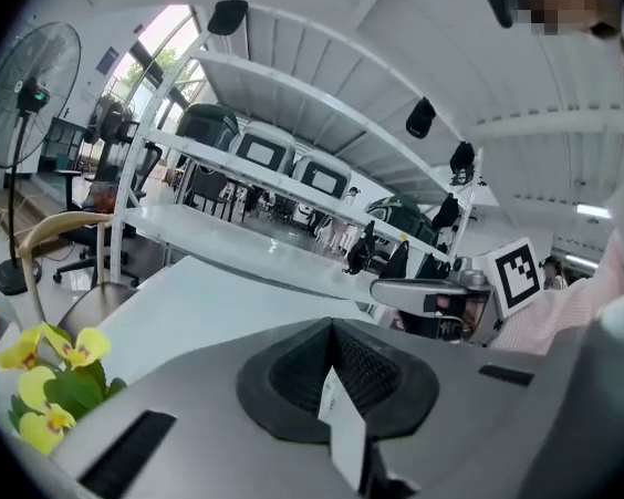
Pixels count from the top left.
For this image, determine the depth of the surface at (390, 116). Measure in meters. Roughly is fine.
~0.95 m
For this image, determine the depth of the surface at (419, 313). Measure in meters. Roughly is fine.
~0.15 m
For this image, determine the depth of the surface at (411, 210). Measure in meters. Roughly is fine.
~0.97 m
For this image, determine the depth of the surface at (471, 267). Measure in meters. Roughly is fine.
~0.15 m
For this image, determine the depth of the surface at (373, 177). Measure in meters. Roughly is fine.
~1.32 m
